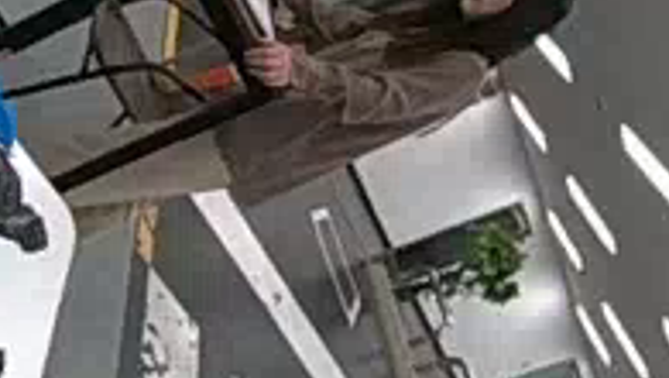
- How far back from the lens is the surface at <355, 300>? Measure in feet. Round it. Leave out the unit.
= 25
- Please report the distance between the lens and the surface at <193, 376>. Measure in feet. Round it. Leave out the unit.
= 10
- Depth to the surface at <176, 341>, please. Measure in feet. Round it. Leave out the unit.
= 10
